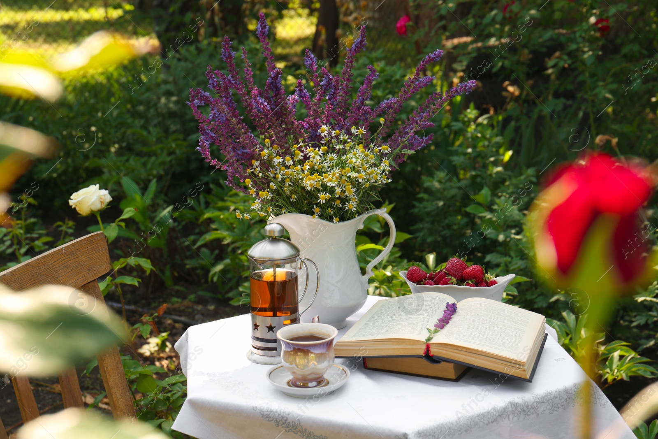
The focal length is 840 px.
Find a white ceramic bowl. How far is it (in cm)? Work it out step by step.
Pixel: (463, 289)
Edges: (409, 287), (504, 289)
Apparent span = √((504 - 409)² + (289 - 287)²) = 95 px
Actual span ≈ 15.0 cm
Distance = focal length × actual span / apparent span = 840 × 15.0 / 95 = 132.6 cm
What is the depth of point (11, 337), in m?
0.535
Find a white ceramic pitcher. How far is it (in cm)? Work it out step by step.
Pixel: (334, 263)
Edges: (324, 220), (347, 323)
Apparent span = √((347 - 324)² + (323 - 220)²) = 106 px
Actual span ≈ 16.1 cm
Distance = focal length × actual span / apparent span = 840 × 16.1 / 106 = 127.6 cm
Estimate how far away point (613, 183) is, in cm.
59.4
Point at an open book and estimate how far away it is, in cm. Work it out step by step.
Pixel: (457, 340)
Edges: (351, 328), (544, 340)
Apparent span = √((544 - 351)² + (340 - 328)²) = 193 px
Actual span ≈ 26.9 cm
Distance = focal length × actual span / apparent span = 840 × 26.9 / 193 = 117.1 cm
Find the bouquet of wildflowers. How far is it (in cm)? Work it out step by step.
Pixel: (312, 143)
Edges: (199, 129), (430, 135)
Apparent span = √((430 - 199)² + (135 - 129)²) = 231 px
Actual span ≈ 35.8 cm
Distance = focal length × actual span / apparent span = 840 × 35.8 / 231 = 130.2 cm
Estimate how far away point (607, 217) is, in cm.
58.8
